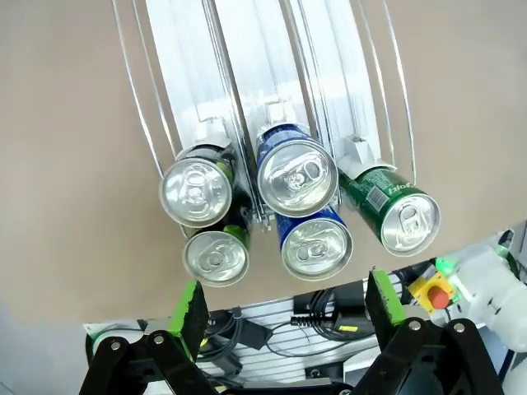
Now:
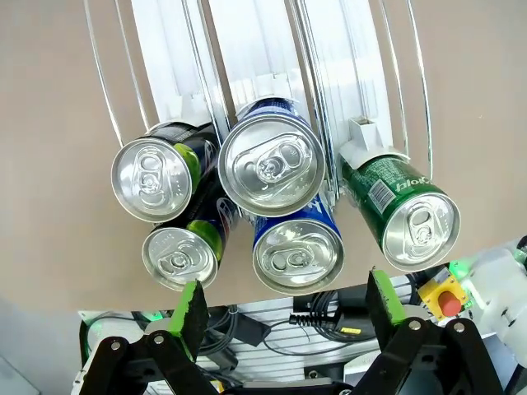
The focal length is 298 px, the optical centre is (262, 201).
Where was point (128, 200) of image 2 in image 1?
[174, 210]
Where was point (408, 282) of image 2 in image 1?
[398, 281]
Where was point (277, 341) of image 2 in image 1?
[279, 344]
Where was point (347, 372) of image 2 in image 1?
[346, 370]
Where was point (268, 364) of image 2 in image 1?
[270, 367]
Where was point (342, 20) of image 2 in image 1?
[337, 53]
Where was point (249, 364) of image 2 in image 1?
[253, 367]
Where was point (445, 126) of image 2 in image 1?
[425, 139]
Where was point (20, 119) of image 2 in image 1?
[39, 138]
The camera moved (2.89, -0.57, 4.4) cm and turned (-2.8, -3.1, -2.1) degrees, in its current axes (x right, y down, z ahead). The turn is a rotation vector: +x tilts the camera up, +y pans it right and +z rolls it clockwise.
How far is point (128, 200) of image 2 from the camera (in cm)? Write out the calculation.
Same point in image 1: (174, 210)
Lens distortion: too large to triangulate
Depth ≈ 17.0 cm
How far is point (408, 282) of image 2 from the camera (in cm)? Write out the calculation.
Same point in image 1: (398, 281)
Lens distortion: too large to triangulate
Depth ≈ 52.0 cm
